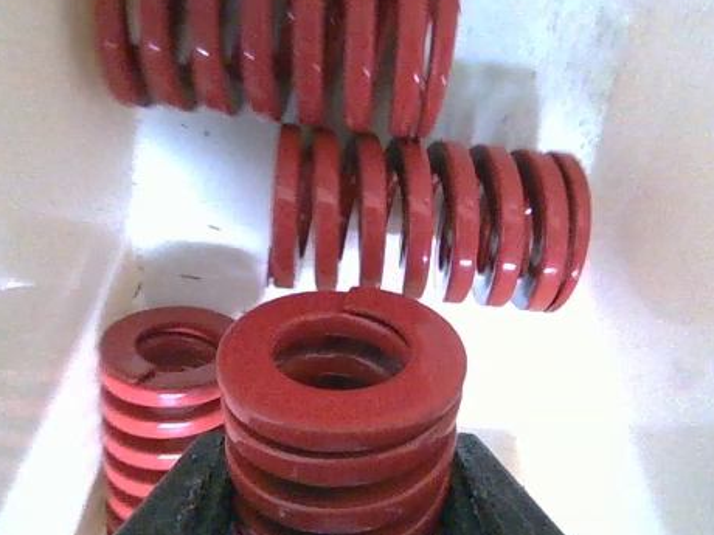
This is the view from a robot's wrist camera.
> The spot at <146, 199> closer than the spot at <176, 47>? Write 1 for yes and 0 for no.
0
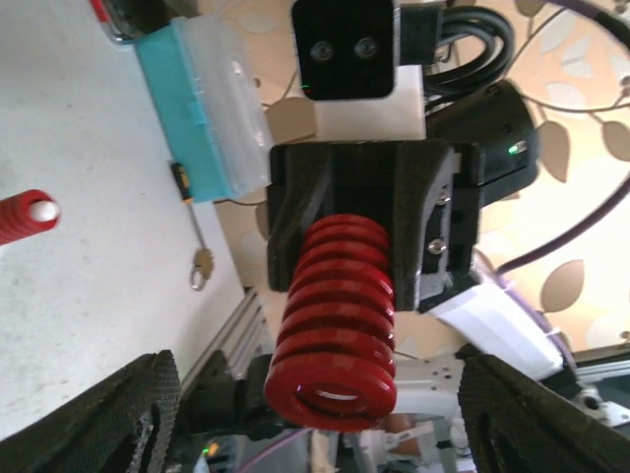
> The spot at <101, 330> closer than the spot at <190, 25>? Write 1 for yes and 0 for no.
1
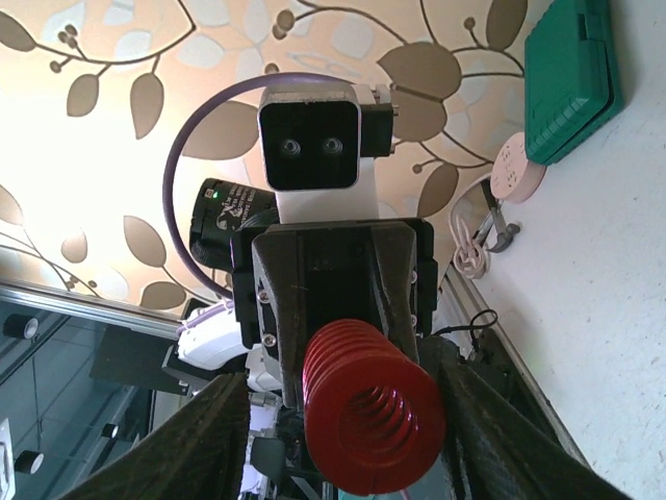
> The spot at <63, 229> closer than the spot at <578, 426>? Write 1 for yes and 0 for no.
0
